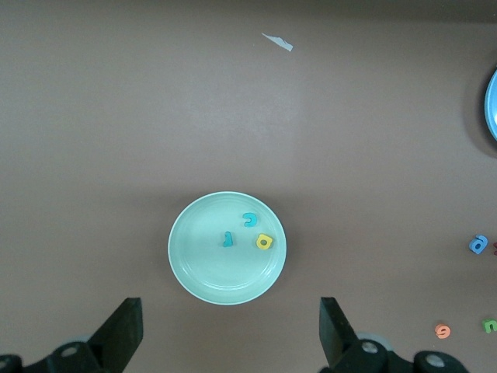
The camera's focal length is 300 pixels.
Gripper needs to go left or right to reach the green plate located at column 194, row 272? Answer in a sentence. To bring the tool in line with the green plate located at column 194, row 272, nudge it left.
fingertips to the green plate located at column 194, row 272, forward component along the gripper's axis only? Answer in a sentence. The remaining forward travel before the fingers are even with the green plate located at column 194, row 272 is 34.7 centimeters.
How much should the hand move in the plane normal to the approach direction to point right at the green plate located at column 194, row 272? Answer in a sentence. To line the gripper up with the green plate located at column 194, row 272 in its own frame, it should move 8.8 centimeters left and 11.1 centimeters down.
